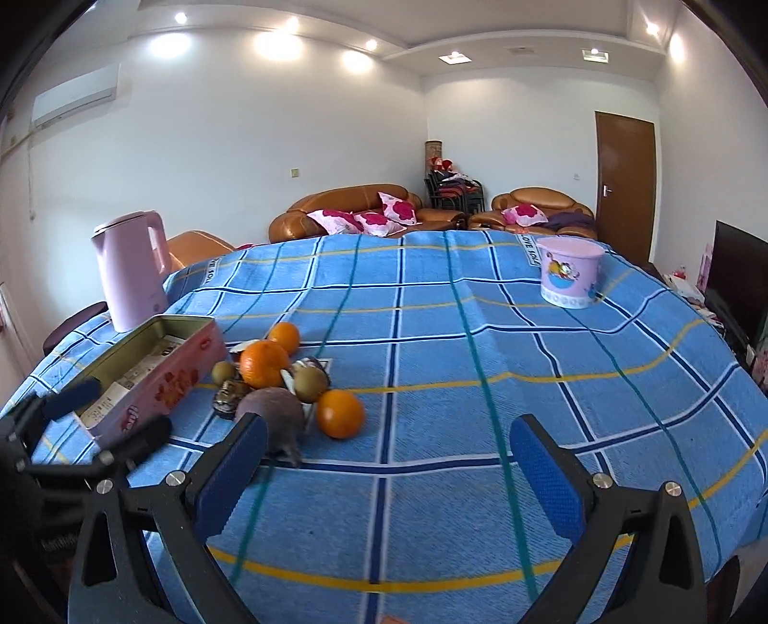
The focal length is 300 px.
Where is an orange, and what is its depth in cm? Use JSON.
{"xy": [340, 413], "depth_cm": 19.4}
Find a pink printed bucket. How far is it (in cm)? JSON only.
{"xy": [569, 274], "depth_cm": 33.1}
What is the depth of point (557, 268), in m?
0.342
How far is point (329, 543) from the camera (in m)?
0.131
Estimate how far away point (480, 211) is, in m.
3.844
